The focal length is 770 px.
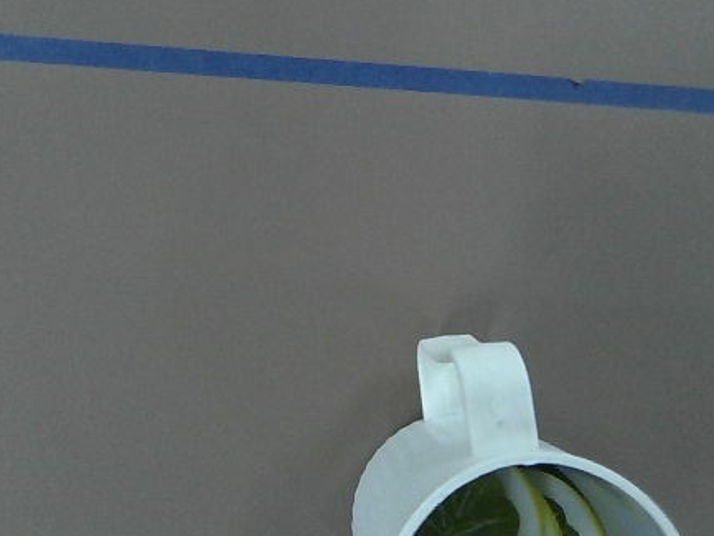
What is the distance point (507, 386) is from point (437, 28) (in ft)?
0.419

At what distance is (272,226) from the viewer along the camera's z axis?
261mm

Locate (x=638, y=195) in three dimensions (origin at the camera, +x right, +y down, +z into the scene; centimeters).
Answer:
(9.9, -2.6, 27.2)

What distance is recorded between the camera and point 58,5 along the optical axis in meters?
0.257

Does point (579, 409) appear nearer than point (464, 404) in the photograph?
No

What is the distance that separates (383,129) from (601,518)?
0.468 feet

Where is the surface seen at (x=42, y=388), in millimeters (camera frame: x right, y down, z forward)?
(-105, 40, 254)

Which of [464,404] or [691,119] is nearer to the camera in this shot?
[464,404]

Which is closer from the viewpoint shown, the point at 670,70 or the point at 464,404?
the point at 464,404

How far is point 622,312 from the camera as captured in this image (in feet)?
0.887

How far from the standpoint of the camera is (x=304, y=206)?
0.262 metres

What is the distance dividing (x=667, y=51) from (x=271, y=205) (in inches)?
5.94

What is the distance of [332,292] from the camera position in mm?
262

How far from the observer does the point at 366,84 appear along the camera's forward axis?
0.876 feet

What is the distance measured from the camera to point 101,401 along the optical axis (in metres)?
0.255

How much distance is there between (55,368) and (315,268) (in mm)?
93

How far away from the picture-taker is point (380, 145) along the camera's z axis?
0.871 ft

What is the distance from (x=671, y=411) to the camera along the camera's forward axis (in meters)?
0.271

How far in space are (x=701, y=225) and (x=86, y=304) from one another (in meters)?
0.215

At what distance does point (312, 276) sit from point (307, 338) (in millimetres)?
21

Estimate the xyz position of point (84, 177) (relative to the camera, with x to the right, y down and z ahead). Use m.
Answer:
(-0.092, -0.031, 0.257)
